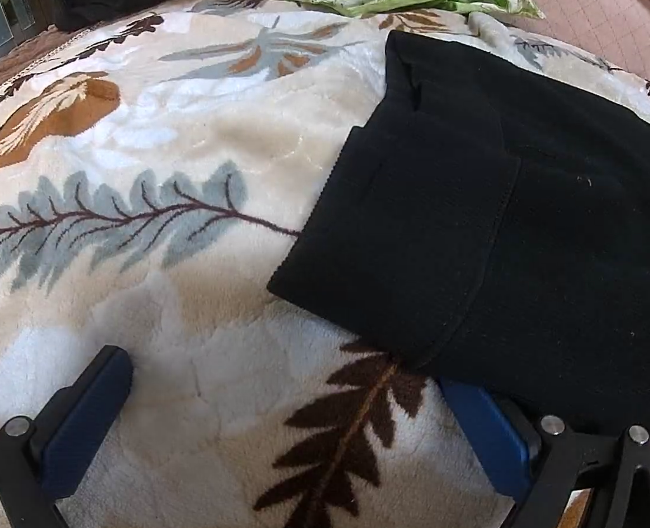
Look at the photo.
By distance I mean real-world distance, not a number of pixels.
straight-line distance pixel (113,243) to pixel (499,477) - 0.15 metres
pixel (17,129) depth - 0.18 metres
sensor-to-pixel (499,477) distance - 0.07 metres
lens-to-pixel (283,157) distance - 0.15 metres
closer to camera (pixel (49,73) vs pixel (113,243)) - pixel (113,243)
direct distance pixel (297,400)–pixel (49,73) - 0.36 metres
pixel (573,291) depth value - 0.10 metres
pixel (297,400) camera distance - 0.10 metres
